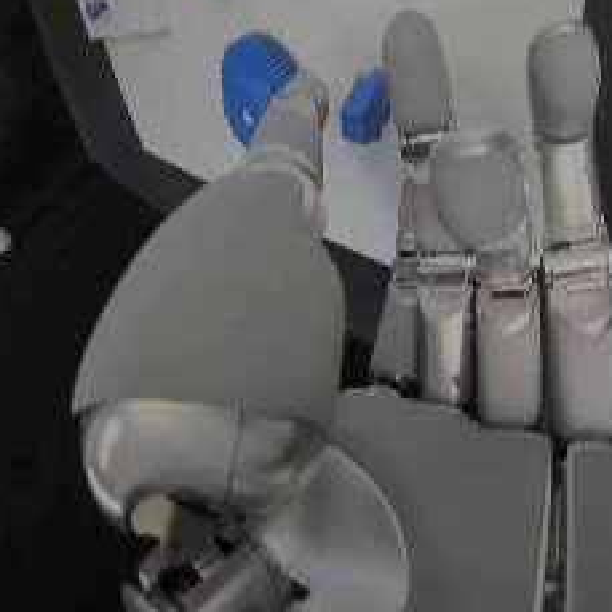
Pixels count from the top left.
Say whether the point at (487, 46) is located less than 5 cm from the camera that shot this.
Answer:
No
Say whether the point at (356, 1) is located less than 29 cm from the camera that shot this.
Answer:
Yes
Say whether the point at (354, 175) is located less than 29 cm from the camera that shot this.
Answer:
Yes
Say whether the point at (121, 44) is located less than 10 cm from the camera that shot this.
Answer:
No
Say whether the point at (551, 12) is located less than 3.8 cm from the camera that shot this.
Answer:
No
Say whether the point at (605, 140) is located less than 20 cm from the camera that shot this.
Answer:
Yes
